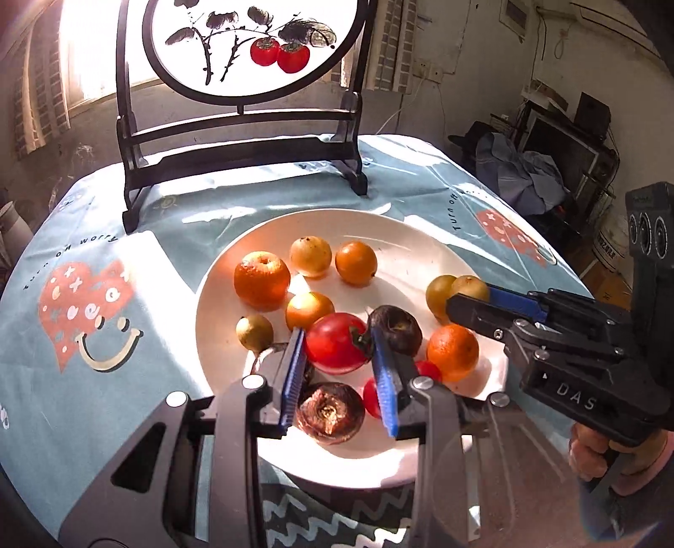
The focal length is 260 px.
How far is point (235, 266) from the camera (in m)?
0.21
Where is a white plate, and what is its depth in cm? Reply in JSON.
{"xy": [370, 461], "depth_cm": 12.6}
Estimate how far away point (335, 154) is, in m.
0.39
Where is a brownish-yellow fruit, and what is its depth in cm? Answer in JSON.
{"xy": [438, 290], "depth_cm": 21.3}
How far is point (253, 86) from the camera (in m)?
0.27
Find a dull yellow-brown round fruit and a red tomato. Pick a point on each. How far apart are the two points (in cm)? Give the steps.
Dull yellow-brown round fruit: pixel (310, 252), depth ≈ 22.0 cm
Red tomato: pixel (333, 353), depth ≈ 10.4 cm
Offset in the image plane ≈ 5.3 cm
Depth offset = 22.0 - 10.4 = 11.6 cm
Straight-line distance = √(offset in the image plane² + depth offset²) = √(5.3² + 11.6²) = 12.8 cm
